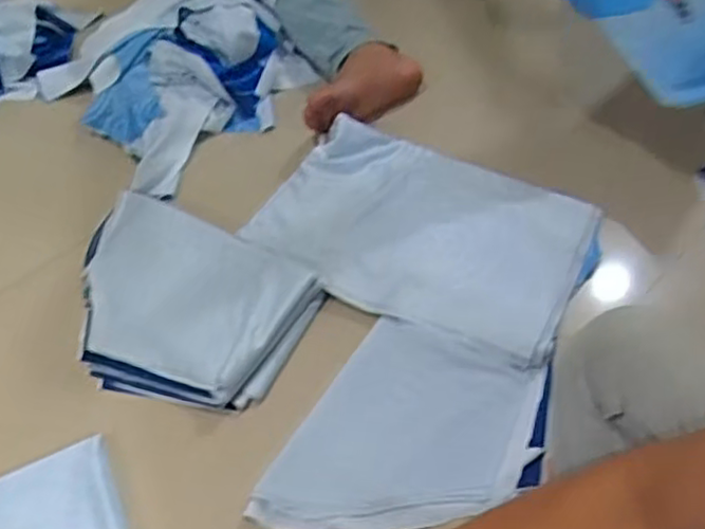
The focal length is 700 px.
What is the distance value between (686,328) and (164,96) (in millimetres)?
833

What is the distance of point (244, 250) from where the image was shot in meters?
0.872

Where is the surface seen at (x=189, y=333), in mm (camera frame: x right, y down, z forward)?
(-189, 80, 827)

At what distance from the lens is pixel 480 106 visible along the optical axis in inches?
50.78

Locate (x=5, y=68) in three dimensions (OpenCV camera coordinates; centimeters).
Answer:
(-57.6, -32.6, 120.0)

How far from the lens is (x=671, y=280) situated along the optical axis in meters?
0.952

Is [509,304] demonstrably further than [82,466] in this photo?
Yes

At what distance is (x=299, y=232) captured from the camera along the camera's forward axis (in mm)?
907

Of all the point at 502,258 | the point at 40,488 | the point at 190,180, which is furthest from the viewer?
the point at 190,180

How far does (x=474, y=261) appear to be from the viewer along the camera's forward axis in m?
0.908

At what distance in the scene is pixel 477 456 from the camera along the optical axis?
741 mm

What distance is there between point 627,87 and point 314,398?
731mm

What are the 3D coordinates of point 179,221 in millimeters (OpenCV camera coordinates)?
(-222, -55, 914)

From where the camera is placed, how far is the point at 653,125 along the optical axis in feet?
3.793

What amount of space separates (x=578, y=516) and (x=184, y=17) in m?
0.983

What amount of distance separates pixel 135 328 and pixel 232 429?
0.177 m

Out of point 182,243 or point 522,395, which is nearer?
point 522,395

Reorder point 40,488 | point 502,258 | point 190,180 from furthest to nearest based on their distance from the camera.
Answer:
point 190,180 > point 502,258 > point 40,488

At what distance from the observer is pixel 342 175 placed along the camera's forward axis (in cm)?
100.5

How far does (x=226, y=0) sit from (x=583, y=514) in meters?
0.970

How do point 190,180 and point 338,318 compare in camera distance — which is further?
point 190,180

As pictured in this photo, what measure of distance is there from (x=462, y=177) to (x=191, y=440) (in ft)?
1.699

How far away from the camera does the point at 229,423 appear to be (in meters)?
0.787
